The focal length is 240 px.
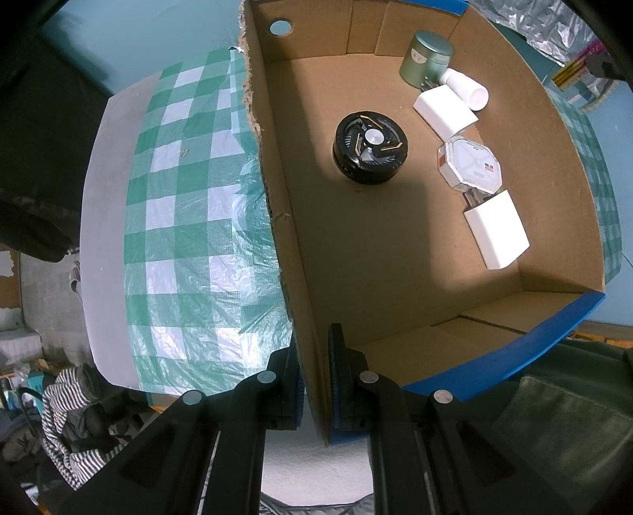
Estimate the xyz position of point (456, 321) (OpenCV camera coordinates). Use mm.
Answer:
(116, 45, 172)

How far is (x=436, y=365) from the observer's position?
0.353 ft

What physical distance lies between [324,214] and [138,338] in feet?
0.688

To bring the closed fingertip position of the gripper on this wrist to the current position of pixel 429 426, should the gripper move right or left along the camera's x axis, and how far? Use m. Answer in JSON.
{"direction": "right", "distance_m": 0.037}

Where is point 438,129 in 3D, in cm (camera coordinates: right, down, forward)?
(11.7, -13.0, 18.2)

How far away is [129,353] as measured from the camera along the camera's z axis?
0.181 meters

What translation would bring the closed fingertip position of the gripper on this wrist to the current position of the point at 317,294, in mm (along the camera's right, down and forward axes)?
(3, -13, 52)

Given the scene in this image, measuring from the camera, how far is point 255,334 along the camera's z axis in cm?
18.6

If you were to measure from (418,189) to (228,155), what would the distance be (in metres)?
0.170

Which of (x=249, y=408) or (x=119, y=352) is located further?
(x=119, y=352)

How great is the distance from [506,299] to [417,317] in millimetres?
98

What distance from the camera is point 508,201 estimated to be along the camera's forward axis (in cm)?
16.2

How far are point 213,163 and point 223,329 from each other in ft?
0.472

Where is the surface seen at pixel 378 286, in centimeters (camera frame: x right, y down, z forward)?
(4.9, 1.5, 18.4)

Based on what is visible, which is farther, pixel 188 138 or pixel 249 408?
pixel 188 138

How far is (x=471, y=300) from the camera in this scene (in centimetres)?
18.5

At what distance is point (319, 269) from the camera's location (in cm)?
18.4

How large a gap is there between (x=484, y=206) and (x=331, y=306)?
15.4cm

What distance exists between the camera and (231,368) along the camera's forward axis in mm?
184

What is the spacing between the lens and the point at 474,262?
0.187 meters

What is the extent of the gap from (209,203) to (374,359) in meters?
0.176

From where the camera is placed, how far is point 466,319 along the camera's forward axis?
0.171m

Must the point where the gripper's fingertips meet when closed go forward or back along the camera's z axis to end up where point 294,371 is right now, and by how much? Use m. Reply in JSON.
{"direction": "back", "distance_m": 0.047}

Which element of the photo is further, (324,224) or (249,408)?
(324,224)

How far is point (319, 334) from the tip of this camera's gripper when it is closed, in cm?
5.3
